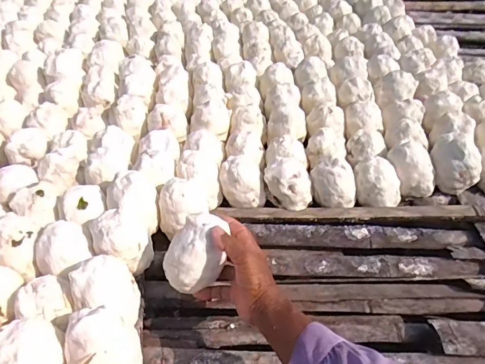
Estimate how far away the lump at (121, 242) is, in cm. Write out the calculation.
Edges: (90, 222), (153, 258)
Actual size ≈ 10.7 cm
Size in the image = √((153 − 90)² + (258 − 222)²) = 73 px
Focal length ≈ 400 px
Depth = focal length × actual size ÷ size in the image = 400 × 10.7 ÷ 73 = 58.6 cm
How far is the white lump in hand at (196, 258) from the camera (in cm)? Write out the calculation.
Edges: (217, 216), (178, 291)
Actual size ≈ 11.6 cm
Size in the image = √((217 − 178)² + (291 − 216)²) = 85 px
Depth = focal length × actual size ÷ size in the image = 400 × 11.6 ÷ 85 = 54.6 cm
